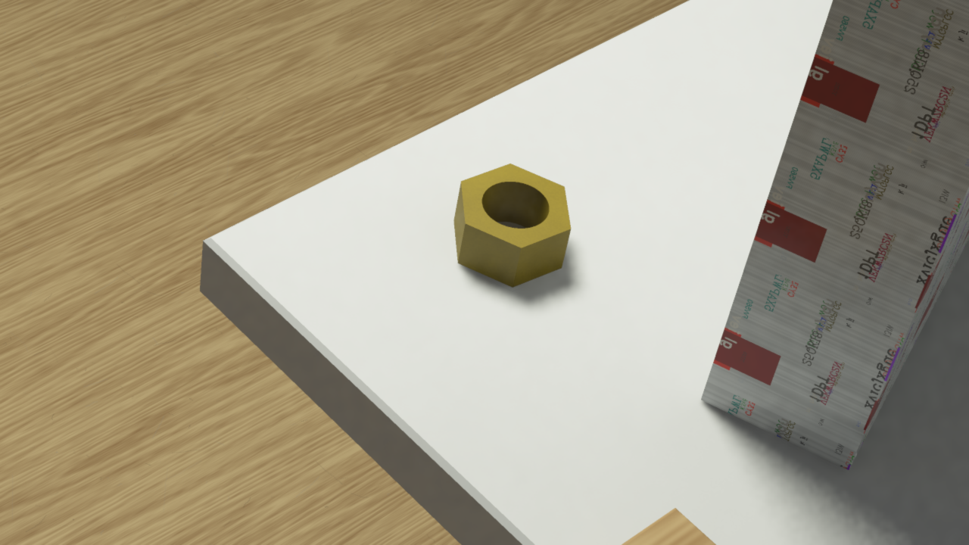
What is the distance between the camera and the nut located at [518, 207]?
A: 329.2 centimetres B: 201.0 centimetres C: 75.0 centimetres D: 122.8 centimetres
C: 75.0 centimetres
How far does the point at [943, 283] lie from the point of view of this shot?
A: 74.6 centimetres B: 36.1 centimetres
A: 74.6 centimetres
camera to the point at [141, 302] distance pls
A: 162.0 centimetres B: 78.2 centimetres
A: 162.0 centimetres
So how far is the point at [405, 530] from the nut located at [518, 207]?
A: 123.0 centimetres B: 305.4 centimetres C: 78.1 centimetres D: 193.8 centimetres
C: 78.1 centimetres
